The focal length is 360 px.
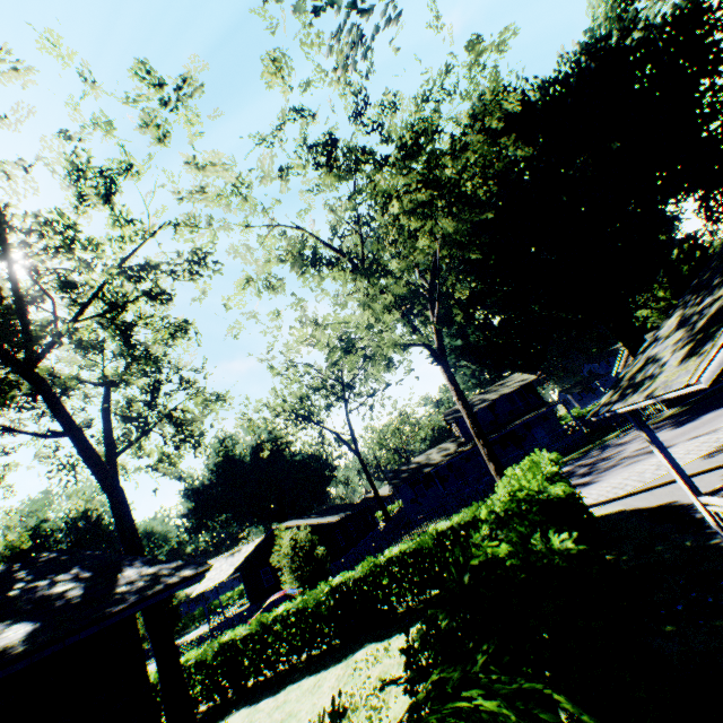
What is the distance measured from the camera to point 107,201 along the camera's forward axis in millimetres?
12461

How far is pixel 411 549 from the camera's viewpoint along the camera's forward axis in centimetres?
1446

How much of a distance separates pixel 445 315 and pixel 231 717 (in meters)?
31.6

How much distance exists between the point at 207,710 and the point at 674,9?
42.5 m

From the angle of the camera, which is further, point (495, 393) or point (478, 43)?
point (495, 393)

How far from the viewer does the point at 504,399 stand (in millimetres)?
42875

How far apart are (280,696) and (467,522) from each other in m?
9.01

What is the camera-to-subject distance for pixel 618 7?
82.1 ft

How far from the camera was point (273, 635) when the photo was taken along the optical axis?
49.5ft

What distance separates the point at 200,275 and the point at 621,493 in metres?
18.7

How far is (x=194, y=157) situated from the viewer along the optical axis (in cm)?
1338

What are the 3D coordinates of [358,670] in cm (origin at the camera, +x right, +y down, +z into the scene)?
(-9, 978, 1145)

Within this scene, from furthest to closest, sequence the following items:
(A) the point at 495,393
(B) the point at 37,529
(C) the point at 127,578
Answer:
(B) the point at 37,529 → (A) the point at 495,393 → (C) the point at 127,578

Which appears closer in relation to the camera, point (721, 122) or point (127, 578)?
point (127, 578)

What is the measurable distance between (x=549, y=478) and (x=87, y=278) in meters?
14.1

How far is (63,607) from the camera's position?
489 cm

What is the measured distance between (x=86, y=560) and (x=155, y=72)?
15242 millimetres

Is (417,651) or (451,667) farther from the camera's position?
(417,651)

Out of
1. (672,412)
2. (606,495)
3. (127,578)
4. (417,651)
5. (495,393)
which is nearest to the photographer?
(417,651)

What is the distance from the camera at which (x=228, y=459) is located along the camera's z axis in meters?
57.4

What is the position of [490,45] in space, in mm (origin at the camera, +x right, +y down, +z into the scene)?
(6290, -15353, 17578)

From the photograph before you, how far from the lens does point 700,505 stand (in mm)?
7828

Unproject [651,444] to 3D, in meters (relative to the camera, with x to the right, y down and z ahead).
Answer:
(6.71, 1.92, 8.38)
